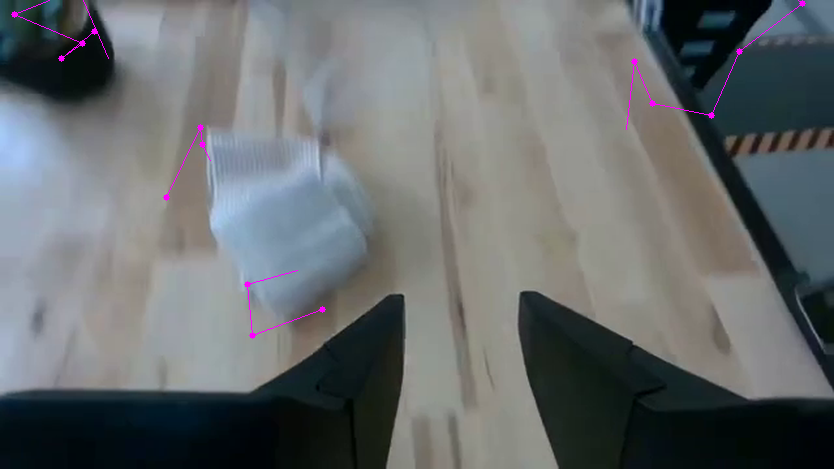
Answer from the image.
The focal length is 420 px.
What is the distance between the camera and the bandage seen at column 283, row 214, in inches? 10.6 in.
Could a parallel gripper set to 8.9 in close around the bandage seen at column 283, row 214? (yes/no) Yes.
